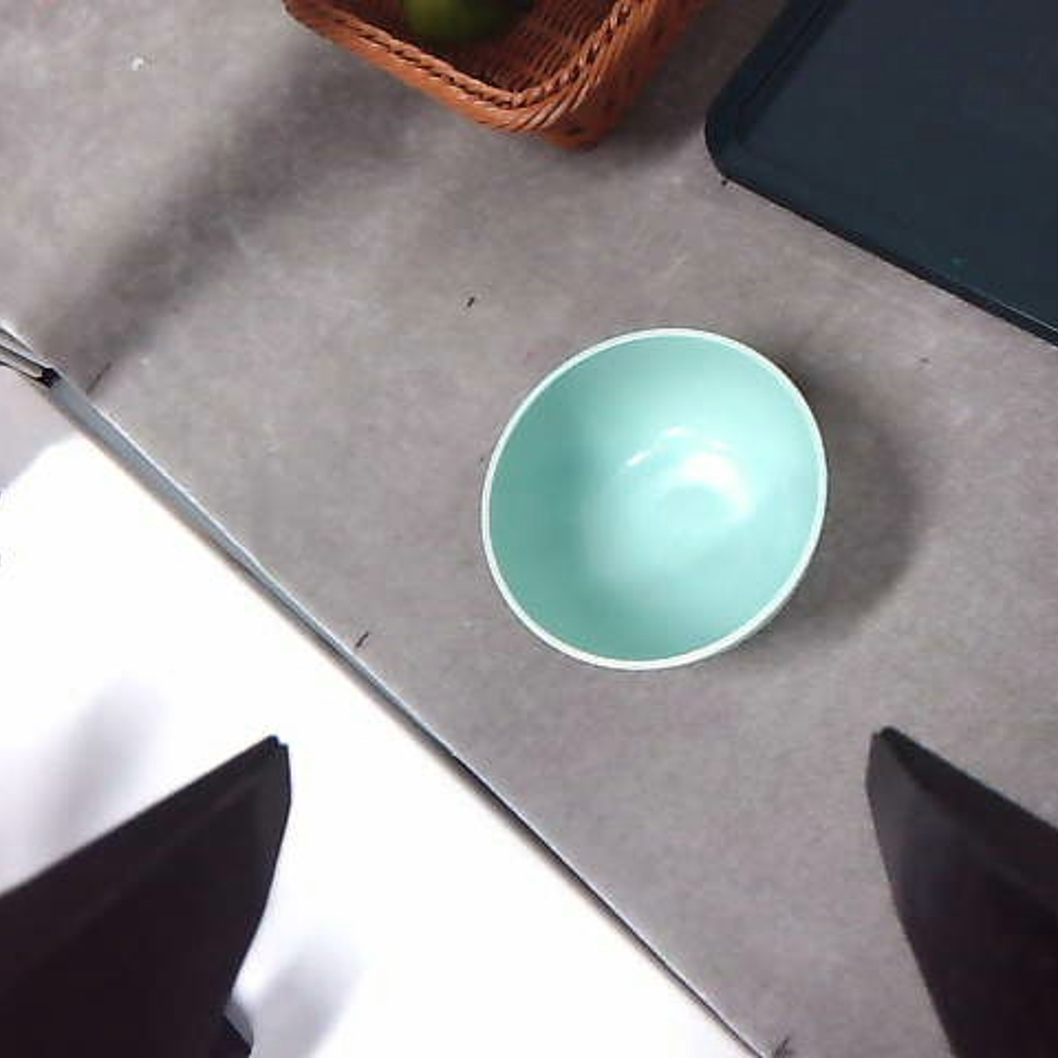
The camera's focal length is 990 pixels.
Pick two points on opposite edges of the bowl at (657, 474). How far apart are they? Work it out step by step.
Actual span ~ 11.9 cm
Edge pixels: (654, 331), (654, 666)
Span in the image = 666 - 331 = 335 px
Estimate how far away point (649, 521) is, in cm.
38.8
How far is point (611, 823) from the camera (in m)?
0.363
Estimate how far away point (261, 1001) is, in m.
0.389
